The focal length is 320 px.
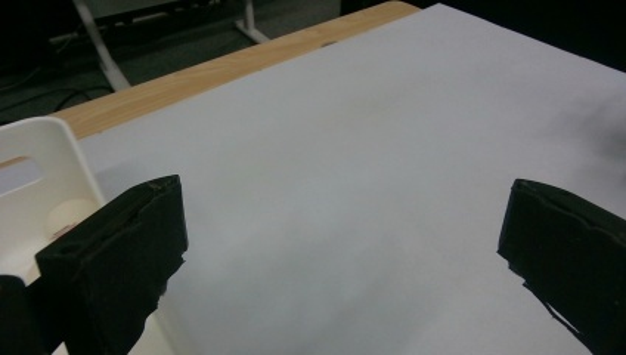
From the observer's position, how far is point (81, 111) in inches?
15.20

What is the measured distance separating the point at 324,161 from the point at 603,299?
0.260m

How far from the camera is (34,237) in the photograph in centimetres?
23.4

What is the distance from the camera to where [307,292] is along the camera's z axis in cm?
22.8

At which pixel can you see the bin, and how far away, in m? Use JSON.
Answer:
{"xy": [43, 185], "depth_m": 0.221}

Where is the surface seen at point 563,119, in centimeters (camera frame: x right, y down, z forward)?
(29.6, -7.0, 37.7)

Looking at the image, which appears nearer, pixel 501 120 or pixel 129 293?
pixel 129 293

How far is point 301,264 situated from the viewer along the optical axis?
242 mm

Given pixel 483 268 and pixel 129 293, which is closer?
pixel 129 293

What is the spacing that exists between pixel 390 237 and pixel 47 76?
74.19 inches

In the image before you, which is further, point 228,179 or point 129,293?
point 228,179

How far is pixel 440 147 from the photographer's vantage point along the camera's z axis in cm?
33.5

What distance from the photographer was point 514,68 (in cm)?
44.9

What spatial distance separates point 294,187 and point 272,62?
0.855 ft

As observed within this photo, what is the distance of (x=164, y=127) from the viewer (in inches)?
13.35

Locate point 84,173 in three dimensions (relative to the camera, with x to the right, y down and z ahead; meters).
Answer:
(-0.124, -0.002, 0.173)

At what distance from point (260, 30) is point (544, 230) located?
80.04 inches

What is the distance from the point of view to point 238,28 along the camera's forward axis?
1.848 meters
